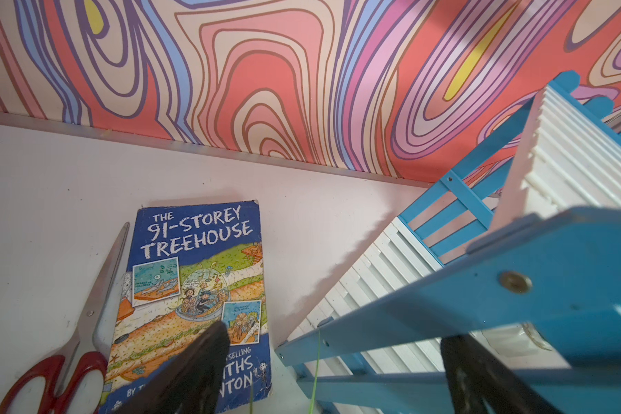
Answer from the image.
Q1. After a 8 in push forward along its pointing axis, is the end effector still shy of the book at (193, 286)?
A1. No

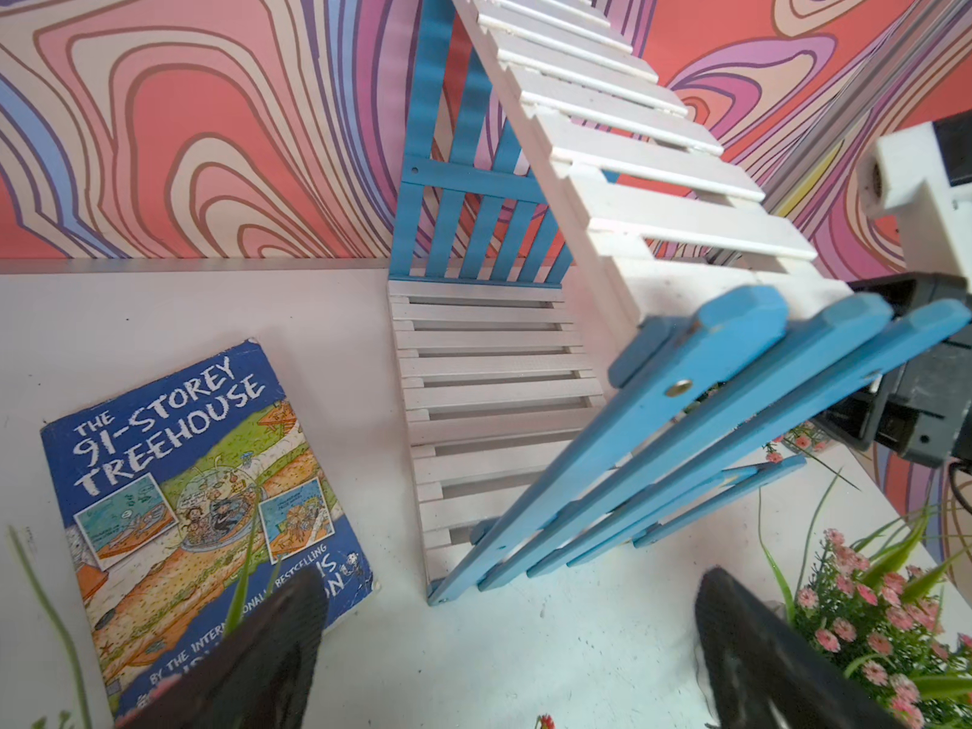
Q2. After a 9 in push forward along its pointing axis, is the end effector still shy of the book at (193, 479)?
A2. No

